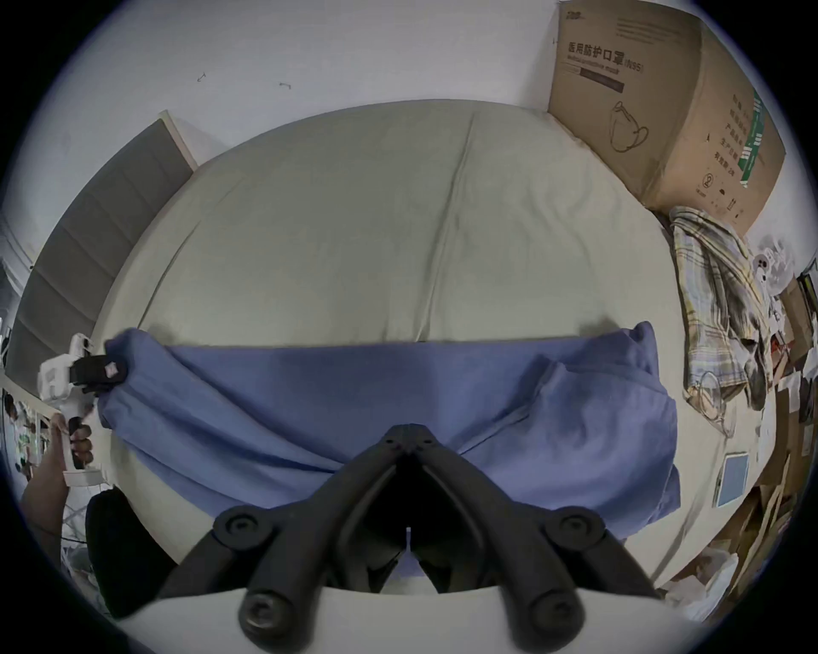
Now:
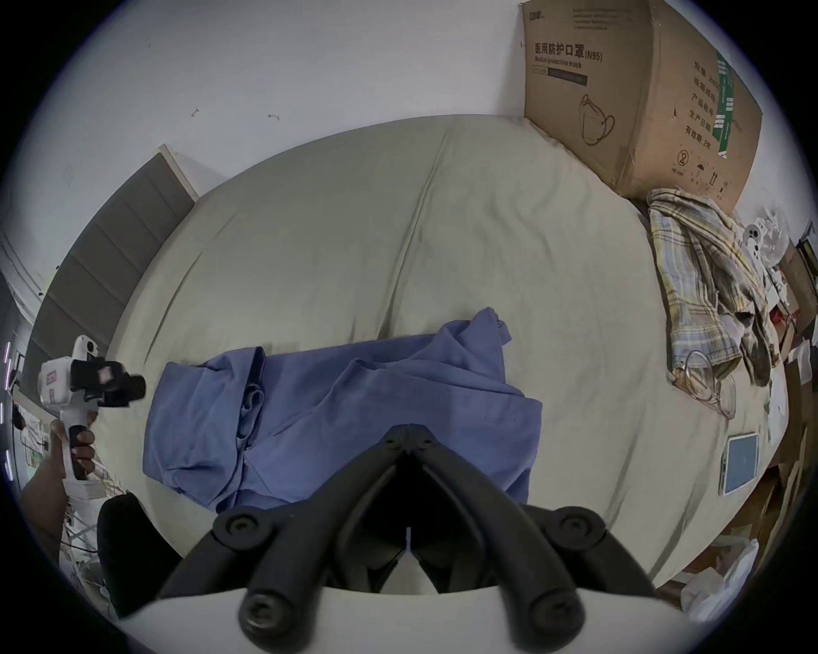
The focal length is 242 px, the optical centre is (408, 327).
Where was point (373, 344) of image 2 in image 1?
[407, 343]
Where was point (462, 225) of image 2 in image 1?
[501, 216]
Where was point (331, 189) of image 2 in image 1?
[350, 162]
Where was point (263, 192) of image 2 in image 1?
[272, 162]
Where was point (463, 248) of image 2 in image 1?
[504, 241]
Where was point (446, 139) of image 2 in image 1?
[473, 125]
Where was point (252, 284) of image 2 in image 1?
[258, 259]
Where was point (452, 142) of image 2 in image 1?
[479, 128]
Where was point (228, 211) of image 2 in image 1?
[231, 180]
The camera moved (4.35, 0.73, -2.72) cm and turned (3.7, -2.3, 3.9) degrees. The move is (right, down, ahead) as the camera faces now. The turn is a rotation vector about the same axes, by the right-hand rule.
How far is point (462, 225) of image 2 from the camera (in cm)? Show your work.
In image 1: (501, 216)
Lens distortion: too large to triangulate
Estimated depth ≈ 29.0 cm
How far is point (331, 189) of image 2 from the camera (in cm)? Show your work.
In image 1: (350, 162)
Lens distortion: too large to triangulate
Estimated depth ≈ 40.5 cm
